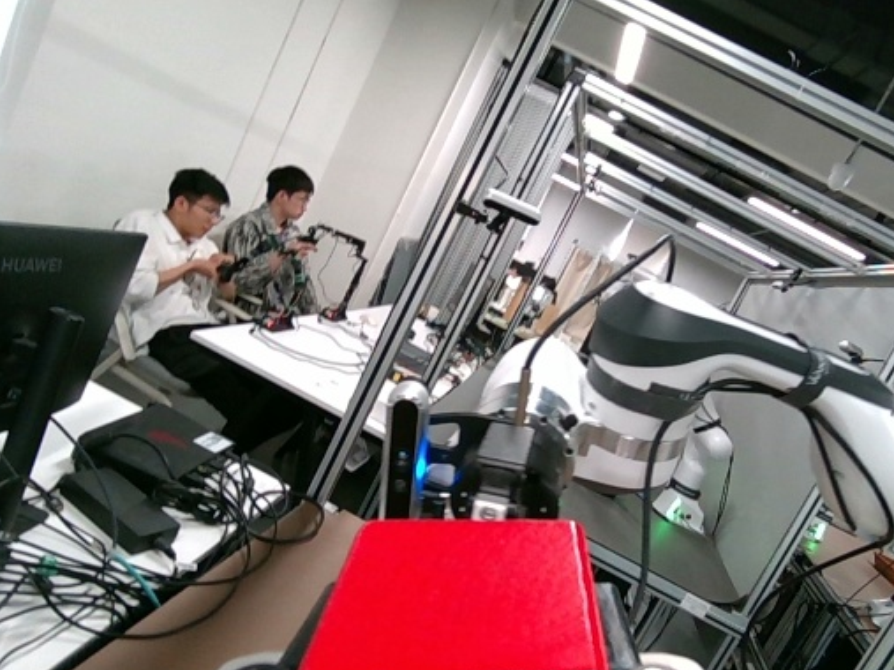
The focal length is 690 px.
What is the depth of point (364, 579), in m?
0.12
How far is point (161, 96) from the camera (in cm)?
305.7
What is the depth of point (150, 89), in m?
2.98
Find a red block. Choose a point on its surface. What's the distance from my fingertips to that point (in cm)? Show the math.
Where the fingertips would meet: at (471, 618), depth ≈ 16.4 cm
Red block: at (455, 660), depth ≈ 10.7 cm
Forward = object depth - fingertip depth = 10.7 - 16.4 = -5.7 cm
Right of the fingertips ≈ 0.1 cm
Down from the fingertips ≈ -1.5 cm
Total distance = √(forward² + right² + down²) = √((-5.7)² + 0.1² + (-1.5)²) = 5.9 cm
